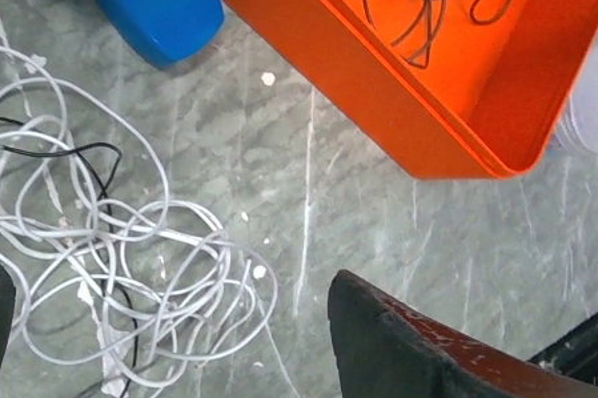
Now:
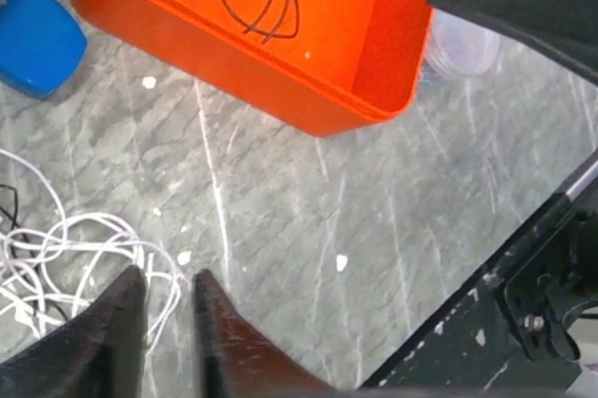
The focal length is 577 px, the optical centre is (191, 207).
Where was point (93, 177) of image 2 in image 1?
[191, 164]
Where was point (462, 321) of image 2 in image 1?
out of view
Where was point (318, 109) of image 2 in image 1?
[436, 150]
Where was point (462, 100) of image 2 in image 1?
[560, 177]
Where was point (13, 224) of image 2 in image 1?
[102, 193]
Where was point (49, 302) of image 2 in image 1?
[117, 286]
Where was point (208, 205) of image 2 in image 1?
[295, 222]
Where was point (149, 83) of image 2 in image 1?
[268, 79]
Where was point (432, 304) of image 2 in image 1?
hidden
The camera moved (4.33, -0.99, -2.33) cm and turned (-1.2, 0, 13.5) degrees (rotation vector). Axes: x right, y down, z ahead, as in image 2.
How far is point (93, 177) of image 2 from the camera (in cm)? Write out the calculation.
Same point in image 1: (191, 164)
Lens distortion: small
Corrected for the turn = (191, 164) rotated by (1.2, 0, -13.5) degrees = (180, 153)
Disparity in x = 180 − 93 = 87 px
Pixels from centre = 180 − 191 = -11 px
Depth = (focal length × move right − pixels from centre × move ahead) ÷ disparity = (577 × 4.33 − (-11) × (-2.33)) ÷ 87 = (2498.41 − 25.63) ÷ 87 = 2472.78 ÷ 87 = 28.4 cm
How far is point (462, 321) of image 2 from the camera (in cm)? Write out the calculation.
Same point in image 1: out of view, so can't triangulate
Depth ≈ 39.8 cm
